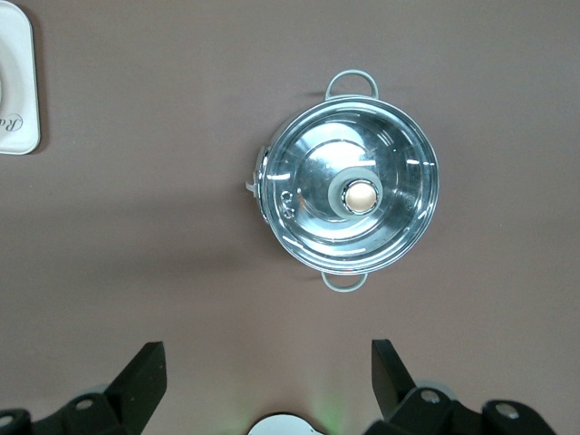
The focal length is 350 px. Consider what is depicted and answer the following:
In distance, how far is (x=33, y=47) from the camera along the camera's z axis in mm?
529

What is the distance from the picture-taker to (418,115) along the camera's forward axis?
587mm

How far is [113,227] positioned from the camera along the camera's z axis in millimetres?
596

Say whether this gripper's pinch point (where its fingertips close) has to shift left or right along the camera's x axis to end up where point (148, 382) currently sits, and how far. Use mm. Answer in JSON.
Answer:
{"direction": "left", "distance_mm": 43}

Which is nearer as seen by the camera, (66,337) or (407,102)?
(407,102)

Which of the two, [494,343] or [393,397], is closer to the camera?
[393,397]

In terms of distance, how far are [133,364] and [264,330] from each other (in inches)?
21.62

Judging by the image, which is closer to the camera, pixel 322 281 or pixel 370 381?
pixel 322 281

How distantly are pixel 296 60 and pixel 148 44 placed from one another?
232 mm

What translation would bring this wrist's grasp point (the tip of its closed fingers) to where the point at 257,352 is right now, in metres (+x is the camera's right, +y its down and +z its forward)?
(-0.055, 0.195, 0.501)

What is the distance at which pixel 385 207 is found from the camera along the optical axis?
0.564 metres

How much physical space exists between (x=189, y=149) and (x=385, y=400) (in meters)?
0.525

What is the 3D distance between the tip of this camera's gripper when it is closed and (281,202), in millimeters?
338

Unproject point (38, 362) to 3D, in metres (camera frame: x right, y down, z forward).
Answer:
(-0.468, 0.264, 0.641)

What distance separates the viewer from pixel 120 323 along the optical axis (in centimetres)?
63.5

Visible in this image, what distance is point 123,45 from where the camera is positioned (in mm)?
537

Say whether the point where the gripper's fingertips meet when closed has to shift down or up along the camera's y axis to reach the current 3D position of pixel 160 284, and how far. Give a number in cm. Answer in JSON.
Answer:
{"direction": "down", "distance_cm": 5.6}

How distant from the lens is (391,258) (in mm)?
503

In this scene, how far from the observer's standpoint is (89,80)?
544 millimetres

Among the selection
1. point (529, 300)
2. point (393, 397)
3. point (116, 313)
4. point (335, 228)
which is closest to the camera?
point (393, 397)

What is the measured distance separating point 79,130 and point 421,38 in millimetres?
571

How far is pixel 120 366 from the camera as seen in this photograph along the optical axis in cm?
65.3

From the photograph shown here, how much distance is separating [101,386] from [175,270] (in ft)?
0.896

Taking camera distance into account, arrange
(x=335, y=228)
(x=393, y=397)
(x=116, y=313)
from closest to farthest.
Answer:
(x=393, y=397), (x=335, y=228), (x=116, y=313)

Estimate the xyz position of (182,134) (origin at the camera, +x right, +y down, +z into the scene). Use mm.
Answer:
(-179, -138, 571)

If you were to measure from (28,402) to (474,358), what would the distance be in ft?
2.839

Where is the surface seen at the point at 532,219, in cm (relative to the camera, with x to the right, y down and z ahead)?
(44.1, 0.1, 63.9)
